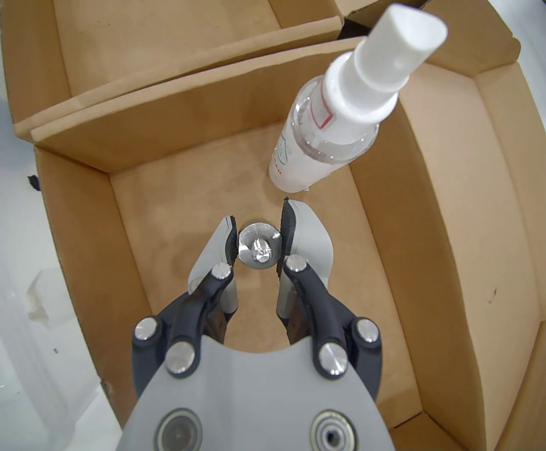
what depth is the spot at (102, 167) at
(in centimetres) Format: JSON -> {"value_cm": 15.3}
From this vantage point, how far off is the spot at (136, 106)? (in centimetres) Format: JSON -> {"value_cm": 10.9}
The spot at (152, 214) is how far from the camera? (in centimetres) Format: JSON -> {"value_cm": 16.9}
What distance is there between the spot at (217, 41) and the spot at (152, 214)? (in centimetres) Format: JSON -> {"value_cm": 16.8}
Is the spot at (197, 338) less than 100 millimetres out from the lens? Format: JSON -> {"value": true}
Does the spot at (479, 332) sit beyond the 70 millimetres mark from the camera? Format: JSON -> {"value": true}
